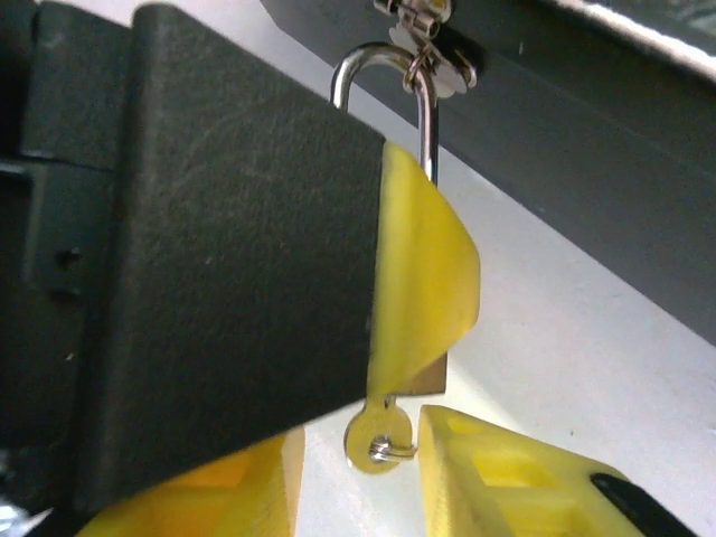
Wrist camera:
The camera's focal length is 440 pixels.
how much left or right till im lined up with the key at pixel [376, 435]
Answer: 3 millimetres to the right.
